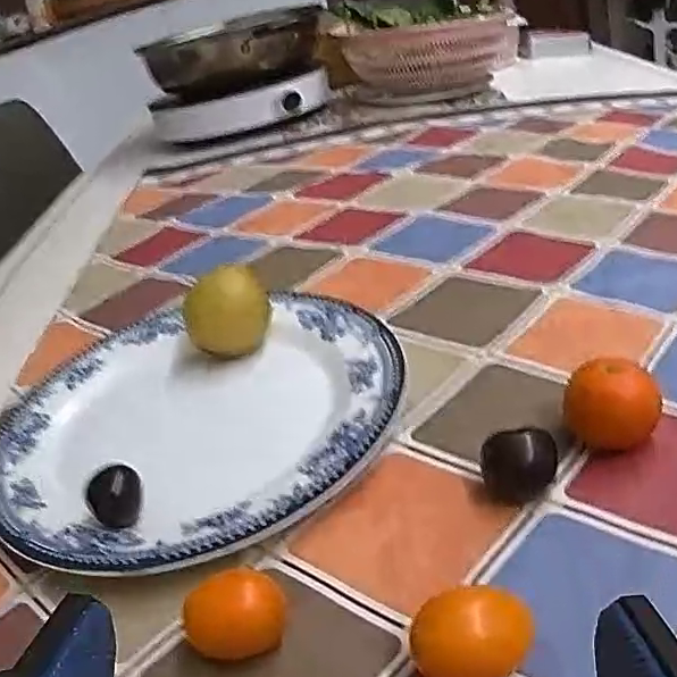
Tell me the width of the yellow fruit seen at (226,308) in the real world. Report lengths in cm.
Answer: 4.8 cm
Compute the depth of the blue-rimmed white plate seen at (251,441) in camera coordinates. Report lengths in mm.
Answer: 319 mm
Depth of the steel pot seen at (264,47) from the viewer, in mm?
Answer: 761 mm
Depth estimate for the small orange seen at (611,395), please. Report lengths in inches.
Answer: 10.2 in
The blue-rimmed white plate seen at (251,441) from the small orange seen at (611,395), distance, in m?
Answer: 0.160 m
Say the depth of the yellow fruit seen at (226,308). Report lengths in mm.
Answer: 357 mm
